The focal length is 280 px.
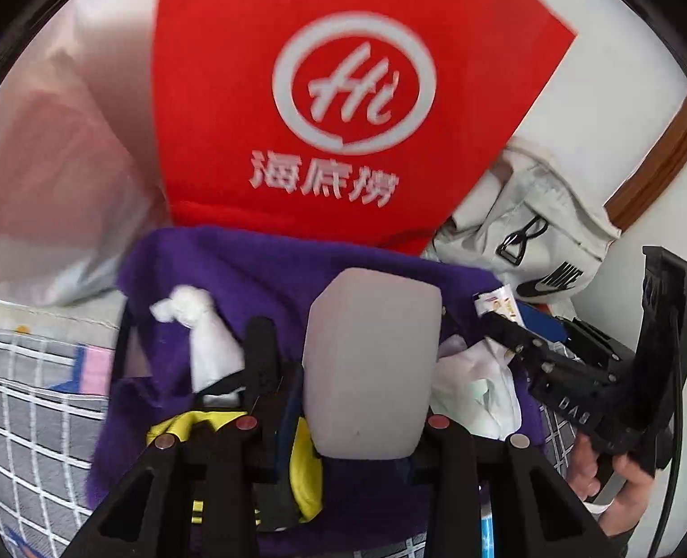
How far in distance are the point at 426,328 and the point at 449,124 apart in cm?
13.5

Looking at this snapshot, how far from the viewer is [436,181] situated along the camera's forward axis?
179 mm

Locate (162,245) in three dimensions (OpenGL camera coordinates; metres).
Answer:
(-0.129, 0.027, -0.166)

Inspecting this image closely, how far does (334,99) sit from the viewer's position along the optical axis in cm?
12.3

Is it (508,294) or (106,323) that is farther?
(508,294)

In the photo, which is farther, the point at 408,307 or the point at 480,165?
the point at 480,165

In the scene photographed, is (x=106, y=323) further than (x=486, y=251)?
No

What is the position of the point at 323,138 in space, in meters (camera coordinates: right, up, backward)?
(-0.011, 0.081, -0.144)

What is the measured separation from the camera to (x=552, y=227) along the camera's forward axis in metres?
0.22

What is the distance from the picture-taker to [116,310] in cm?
16.0

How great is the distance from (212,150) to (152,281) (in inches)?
3.86

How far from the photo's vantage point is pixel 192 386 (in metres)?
0.15

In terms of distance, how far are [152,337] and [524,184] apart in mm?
328

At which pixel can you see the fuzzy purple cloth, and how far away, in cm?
(274,281), 19.6 cm

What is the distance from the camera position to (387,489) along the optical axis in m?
0.15

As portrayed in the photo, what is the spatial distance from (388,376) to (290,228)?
0.523 feet

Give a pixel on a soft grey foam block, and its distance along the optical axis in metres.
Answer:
[373, 366], 0.066 metres

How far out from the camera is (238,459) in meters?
0.06

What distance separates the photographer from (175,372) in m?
0.14
